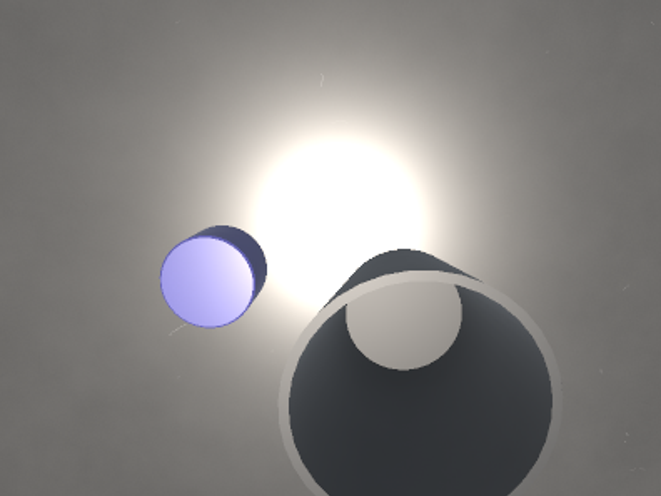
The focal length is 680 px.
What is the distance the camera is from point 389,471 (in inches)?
8.78

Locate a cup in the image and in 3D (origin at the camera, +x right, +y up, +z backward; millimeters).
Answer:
(419, 398), at (37, -62, -272)

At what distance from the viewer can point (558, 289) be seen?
29.4cm

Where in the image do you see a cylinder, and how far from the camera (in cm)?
(214, 276), 26.9 cm

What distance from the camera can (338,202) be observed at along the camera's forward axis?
294 millimetres

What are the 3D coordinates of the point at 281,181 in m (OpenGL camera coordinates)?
(-0.020, 0.028, -0.294)

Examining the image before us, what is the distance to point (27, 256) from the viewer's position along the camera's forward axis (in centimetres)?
30.6

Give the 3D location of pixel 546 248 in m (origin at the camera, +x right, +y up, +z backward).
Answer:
(0.095, 0.000, -0.291)

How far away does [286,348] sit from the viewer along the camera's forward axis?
306mm

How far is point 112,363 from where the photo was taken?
1.022ft

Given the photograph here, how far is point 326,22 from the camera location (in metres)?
0.283

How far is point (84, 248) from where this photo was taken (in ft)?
0.997
